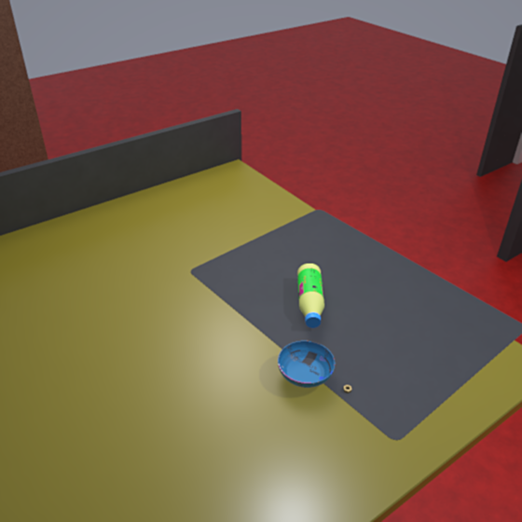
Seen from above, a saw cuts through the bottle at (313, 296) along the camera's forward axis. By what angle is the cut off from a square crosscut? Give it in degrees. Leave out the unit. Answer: 89
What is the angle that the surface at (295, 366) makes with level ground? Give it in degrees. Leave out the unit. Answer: 1
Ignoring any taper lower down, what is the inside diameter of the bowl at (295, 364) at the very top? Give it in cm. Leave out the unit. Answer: 10.0
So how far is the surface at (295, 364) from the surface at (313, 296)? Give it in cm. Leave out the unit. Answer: 15.4
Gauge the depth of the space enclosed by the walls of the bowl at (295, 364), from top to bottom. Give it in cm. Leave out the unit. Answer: 2.7
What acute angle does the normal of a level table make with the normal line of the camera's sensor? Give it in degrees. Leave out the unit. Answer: 53
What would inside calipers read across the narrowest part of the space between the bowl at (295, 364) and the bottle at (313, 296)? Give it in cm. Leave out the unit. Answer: 6.1
